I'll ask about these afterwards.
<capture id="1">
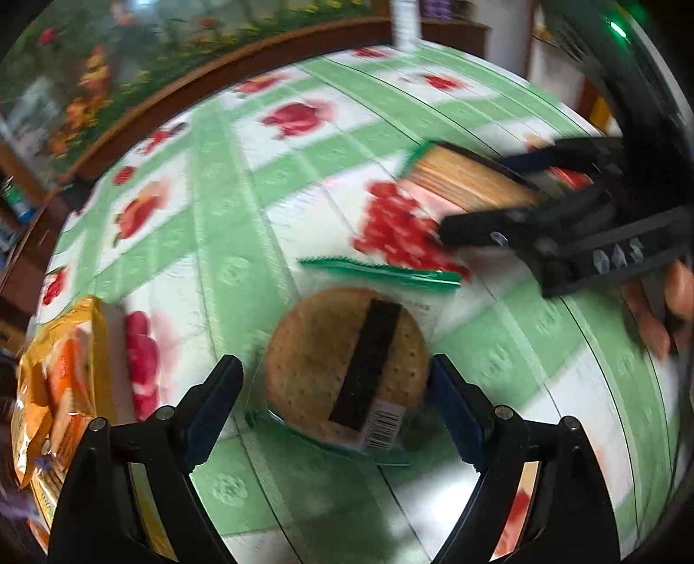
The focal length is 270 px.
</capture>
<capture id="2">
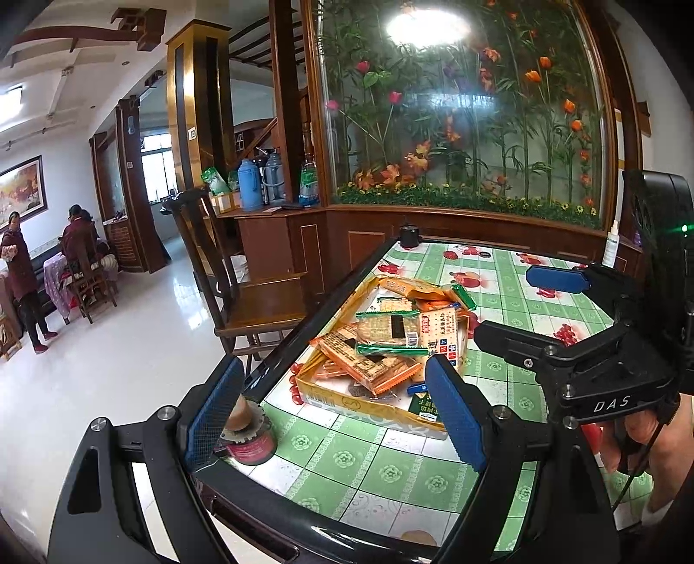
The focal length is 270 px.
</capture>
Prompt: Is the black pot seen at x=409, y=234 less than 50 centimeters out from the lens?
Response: No.

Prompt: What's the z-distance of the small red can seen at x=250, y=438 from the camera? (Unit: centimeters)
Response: 20.8 centimeters.

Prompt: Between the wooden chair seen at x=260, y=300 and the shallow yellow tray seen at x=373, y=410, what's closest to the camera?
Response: The shallow yellow tray.

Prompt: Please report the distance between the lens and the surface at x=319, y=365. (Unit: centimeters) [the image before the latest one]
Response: 10.4 centimeters.

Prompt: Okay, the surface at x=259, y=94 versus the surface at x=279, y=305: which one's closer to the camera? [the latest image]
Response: The surface at x=279, y=305.

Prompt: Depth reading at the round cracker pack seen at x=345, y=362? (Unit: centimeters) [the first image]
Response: 10.4 centimeters.

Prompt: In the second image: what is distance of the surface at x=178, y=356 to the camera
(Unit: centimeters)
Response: 151.8 centimeters.

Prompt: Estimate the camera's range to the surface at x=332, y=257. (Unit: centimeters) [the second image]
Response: 172.2 centimeters.

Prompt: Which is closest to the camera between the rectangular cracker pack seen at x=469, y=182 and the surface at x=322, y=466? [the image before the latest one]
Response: The surface at x=322, y=466.

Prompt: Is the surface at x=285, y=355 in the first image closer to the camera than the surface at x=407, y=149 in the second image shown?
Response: Yes.

